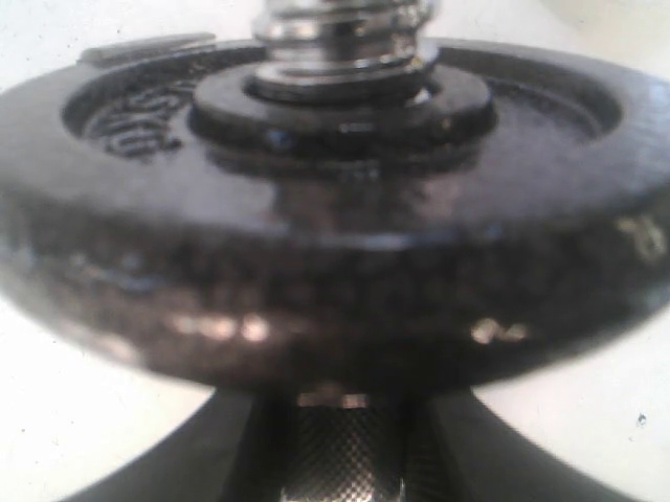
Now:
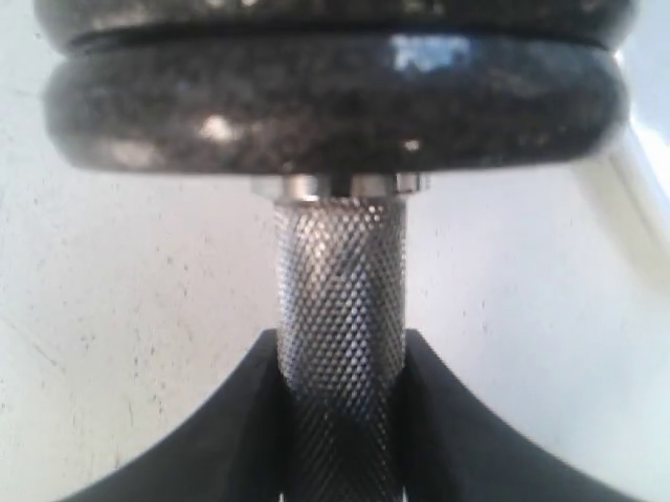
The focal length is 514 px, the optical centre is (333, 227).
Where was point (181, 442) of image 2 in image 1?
on the gripper
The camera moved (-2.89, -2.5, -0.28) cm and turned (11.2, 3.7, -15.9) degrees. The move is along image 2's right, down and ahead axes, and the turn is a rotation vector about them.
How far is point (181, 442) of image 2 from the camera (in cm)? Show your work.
Match in image 1: it moves with the camera, so can't triangulate
Depth ≈ 6.7 cm
